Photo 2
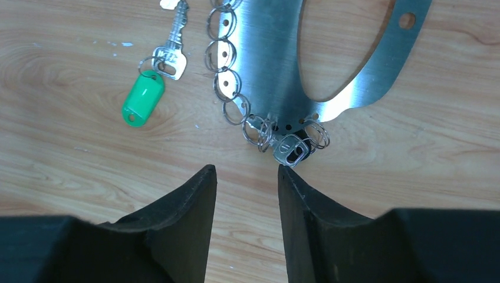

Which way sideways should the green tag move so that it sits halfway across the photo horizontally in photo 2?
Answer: right
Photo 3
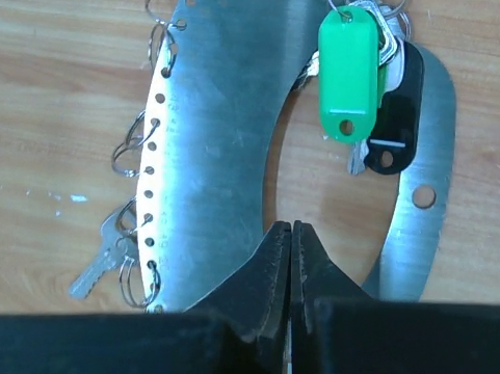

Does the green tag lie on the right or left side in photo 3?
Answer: right
